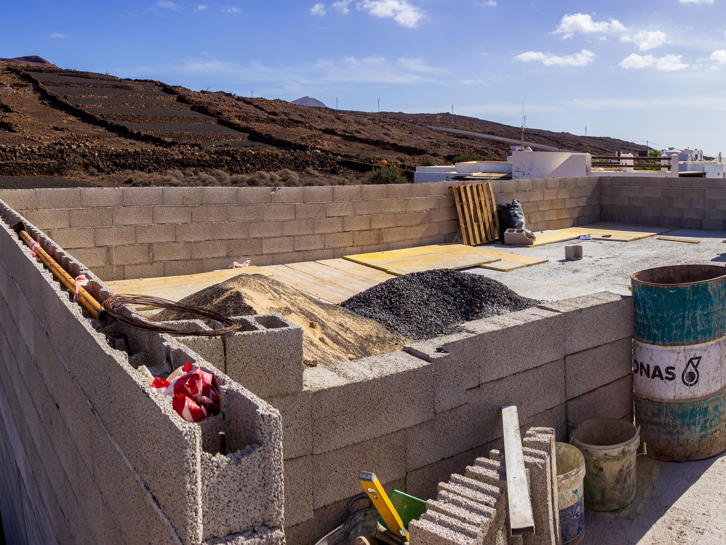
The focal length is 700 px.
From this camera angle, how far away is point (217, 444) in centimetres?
229

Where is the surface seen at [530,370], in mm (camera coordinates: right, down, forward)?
(1007, 586, 4087)

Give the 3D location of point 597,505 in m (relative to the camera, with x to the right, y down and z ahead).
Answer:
(1.35, 1.35, 3.89)

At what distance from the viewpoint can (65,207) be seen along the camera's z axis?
31.2ft

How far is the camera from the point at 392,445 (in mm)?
3586

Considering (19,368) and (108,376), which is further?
(19,368)

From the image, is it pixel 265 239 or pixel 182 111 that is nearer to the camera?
pixel 265 239

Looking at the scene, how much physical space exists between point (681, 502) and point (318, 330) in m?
3.47

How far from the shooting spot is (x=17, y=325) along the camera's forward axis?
16.1 feet

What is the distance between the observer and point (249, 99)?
69.7 meters

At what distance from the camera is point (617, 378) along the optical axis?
4.58 meters

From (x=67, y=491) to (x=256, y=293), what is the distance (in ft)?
11.9

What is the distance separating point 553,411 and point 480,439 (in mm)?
632

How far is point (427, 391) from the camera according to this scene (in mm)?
3634

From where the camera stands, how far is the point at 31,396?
4.43m

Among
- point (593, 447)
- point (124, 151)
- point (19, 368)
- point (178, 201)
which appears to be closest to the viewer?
point (593, 447)

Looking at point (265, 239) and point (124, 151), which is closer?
point (265, 239)

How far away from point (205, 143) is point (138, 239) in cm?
4215

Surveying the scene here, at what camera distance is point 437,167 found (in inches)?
1349

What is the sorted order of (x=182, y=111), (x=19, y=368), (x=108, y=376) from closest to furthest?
1. (x=108, y=376)
2. (x=19, y=368)
3. (x=182, y=111)

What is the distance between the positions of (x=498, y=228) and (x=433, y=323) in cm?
688

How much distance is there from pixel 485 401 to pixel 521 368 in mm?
304

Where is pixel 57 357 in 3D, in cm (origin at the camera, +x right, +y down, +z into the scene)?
(-142, 40, 347)
